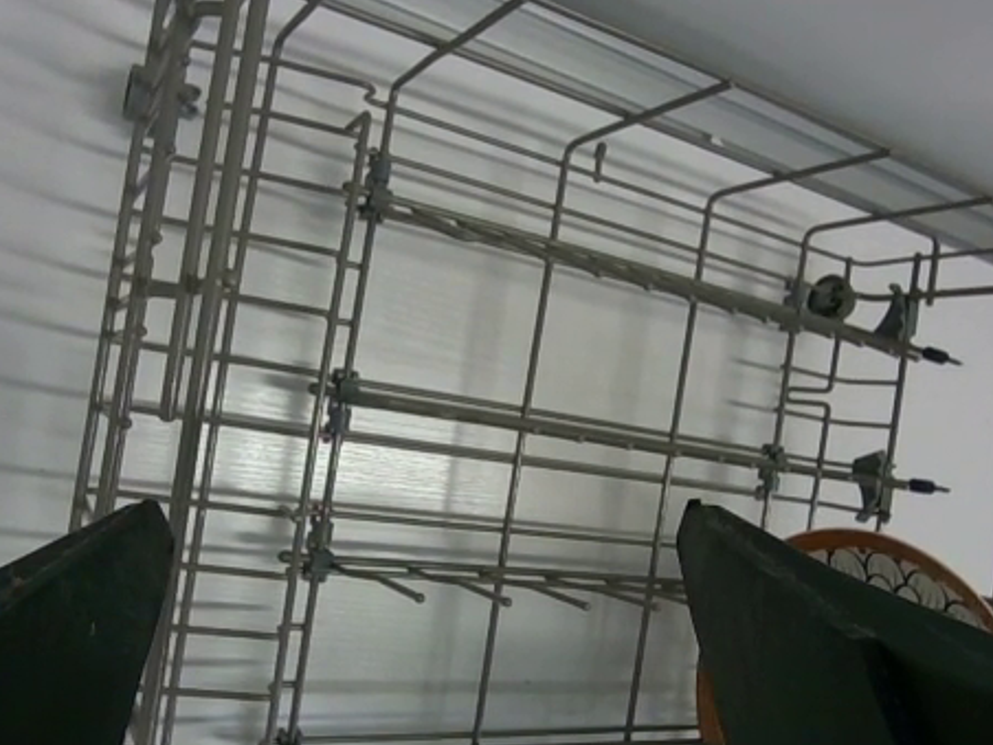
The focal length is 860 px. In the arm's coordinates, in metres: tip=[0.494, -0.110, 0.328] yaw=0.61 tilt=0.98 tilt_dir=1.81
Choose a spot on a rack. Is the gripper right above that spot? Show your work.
Rack: pixel (385, 139)
Spot straight below the gripper: (141, 459)
Error right in the image ≈ 0.121 m
Error up in the image ≈ 0.171 m
Image right, in the arm's axes = (cos(yaw), sin(yaw)) = (cos(0.61), sin(0.61)) = (0.820, 0.573)
Image up, in the arm's axes = (-sin(yaw), cos(yaw)) = (-0.573, 0.820)
Move = error right × image right + error up × image up = 0.121 × (0.820, 0.573) + 0.171 × (-0.573, 0.820) = (0.001, 0.210) m
Target = tip + move = (0.494, -0.110) + (0.001, 0.210) = (0.495, 0.100) m
Distance to move = √(0.001² + 0.210²) = 0.210 m
Lined up (within 0.02 m)? 0.210 ≥ 0.02, so no
